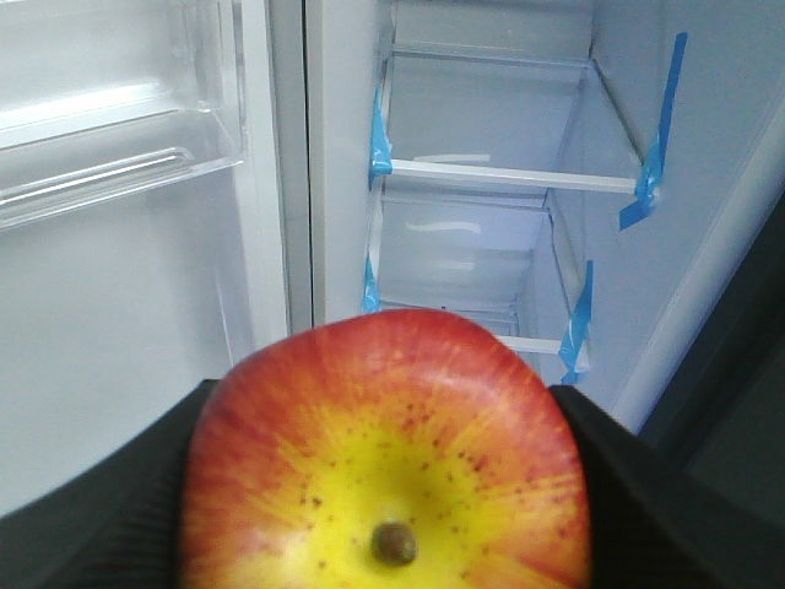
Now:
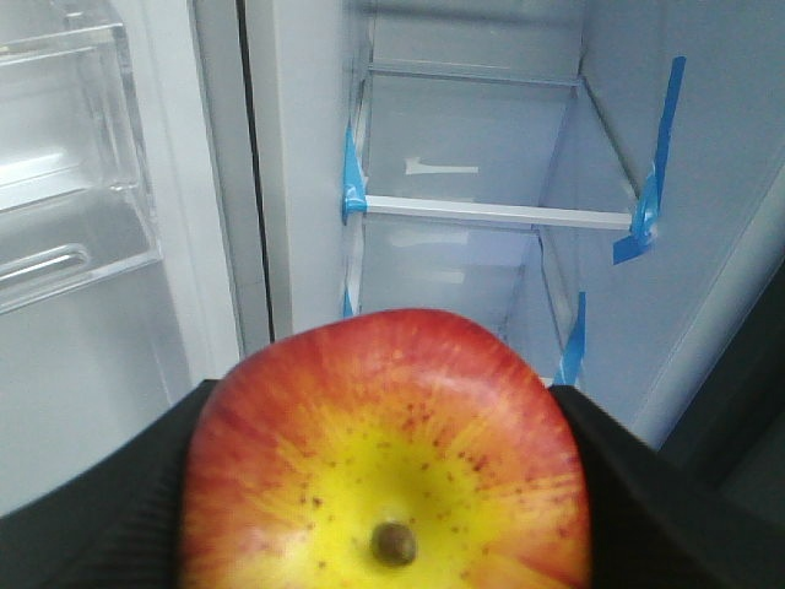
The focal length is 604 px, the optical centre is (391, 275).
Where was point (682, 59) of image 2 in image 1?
[684, 35]
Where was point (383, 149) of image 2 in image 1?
[402, 127]
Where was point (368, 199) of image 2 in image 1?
[393, 162]
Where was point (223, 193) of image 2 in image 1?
[277, 131]
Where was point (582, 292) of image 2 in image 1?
[589, 260]
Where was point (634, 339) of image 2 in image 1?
[637, 296]
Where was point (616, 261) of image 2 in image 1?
[622, 228]
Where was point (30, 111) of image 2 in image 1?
[133, 45]
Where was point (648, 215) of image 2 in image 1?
[651, 180]
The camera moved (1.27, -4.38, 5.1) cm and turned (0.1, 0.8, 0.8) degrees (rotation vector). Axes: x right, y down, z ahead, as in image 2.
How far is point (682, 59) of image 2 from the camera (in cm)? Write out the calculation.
Match in image 1: (684, 35)
Lens distortion: small
Corrected for the turn = (684, 35) rotated by (-0.1, -0.8, -0.8) degrees = (670, 34)
Parallax in y = 34 - 59 = -25 px
Pixels from centre = 34 - 275 = -241 px
Depth = (focal length * move down - pixels from centre * move ahead) / parallax = (604 * (-4.38) - (-241) * 5.1) / (-25) = (-2645.52 - (-1229.1)) / (-25) = -1416.42 / (-25) = 56.7 cm
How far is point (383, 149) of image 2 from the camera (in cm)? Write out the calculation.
Match in image 1: (402, 127)
Lens distortion: small
Corrected for the turn = (402, 127) rotated by (-0.1, -0.8, -0.8) degrees = (392, 128)
Parallax in y = 128 - 149 = -21 px
Pixels from centre = 128 - 275 = -147 px
Depth = (focal length * move down - pixels from centre * move ahead) / parallax = (604 * (-4.38) - (-147) * 5.1) / (-21) = (-2645.52 - (-749.7)) / (-21) = -1895.82 / (-21) = 90.3 cm
